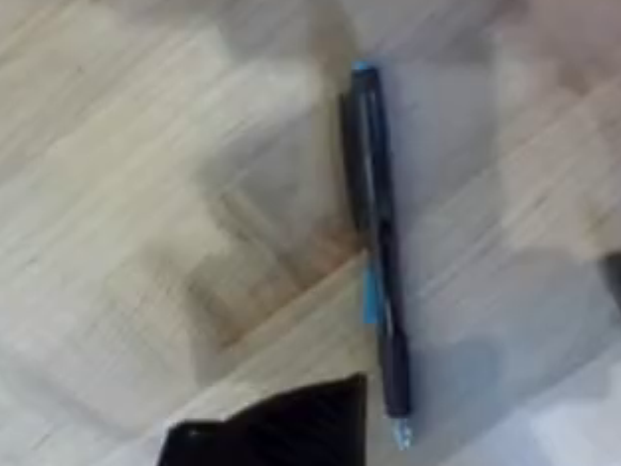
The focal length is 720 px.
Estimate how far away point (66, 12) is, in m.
0.231
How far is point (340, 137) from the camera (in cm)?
25.3
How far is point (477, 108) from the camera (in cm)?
25.7
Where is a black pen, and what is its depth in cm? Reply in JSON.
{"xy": [375, 242], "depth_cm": 26.0}
